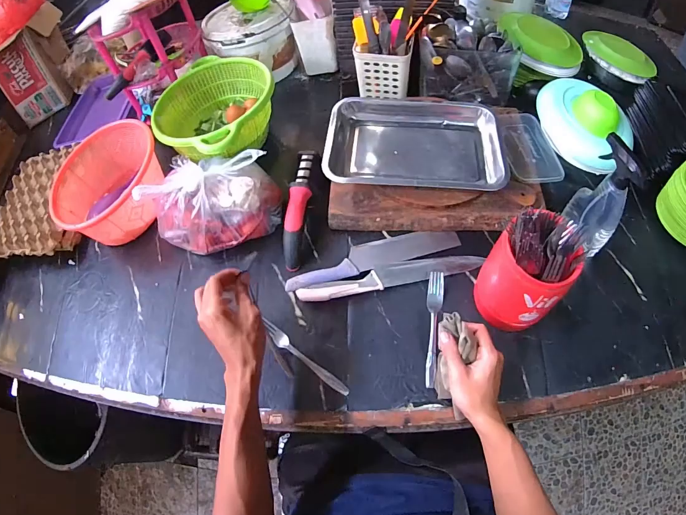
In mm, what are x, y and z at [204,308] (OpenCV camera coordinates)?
(-173, 64, 450)

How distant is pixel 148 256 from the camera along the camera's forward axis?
2.158ft

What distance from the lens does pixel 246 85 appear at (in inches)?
29.78

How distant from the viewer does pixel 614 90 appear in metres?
0.700

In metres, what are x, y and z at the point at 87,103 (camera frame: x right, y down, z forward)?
(-0.802, -0.471, 0.922)

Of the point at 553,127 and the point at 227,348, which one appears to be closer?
the point at 227,348

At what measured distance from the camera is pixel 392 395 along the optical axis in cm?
51.1

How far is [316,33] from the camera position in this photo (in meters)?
0.711

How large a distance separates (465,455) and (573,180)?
543 mm

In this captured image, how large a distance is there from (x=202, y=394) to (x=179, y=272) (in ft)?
0.731

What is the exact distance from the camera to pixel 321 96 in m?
0.865

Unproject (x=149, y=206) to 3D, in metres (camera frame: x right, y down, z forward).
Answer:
(-0.365, -0.093, 0.648)

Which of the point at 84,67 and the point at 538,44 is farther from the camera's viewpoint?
the point at 84,67

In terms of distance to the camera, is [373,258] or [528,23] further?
[528,23]

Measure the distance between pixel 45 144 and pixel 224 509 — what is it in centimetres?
111.5

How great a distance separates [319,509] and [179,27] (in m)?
1.019

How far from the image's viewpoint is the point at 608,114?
574 mm

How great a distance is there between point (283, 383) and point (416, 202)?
0.343 metres

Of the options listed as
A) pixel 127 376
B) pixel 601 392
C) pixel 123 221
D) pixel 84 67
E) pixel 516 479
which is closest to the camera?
pixel 516 479

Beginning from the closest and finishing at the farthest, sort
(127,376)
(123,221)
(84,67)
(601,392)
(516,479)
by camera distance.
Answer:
(516,479), (601,392), (127,376), (123,221), (84,67)

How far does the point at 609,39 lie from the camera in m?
0.699

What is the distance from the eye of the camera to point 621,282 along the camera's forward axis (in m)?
0.544

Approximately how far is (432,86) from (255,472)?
0.740 metres
